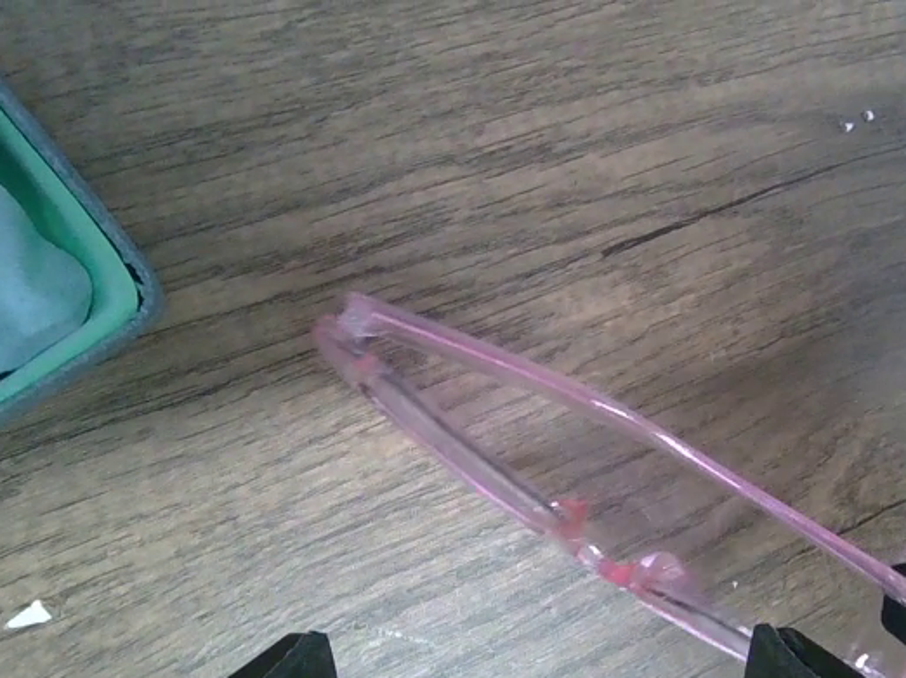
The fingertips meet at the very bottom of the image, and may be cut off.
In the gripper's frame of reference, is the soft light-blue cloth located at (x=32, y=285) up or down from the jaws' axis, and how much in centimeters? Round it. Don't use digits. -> Up: four centimetres
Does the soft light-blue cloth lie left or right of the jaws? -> Left
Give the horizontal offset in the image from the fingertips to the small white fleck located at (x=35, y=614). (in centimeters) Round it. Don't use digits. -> Left: eleven centimetres
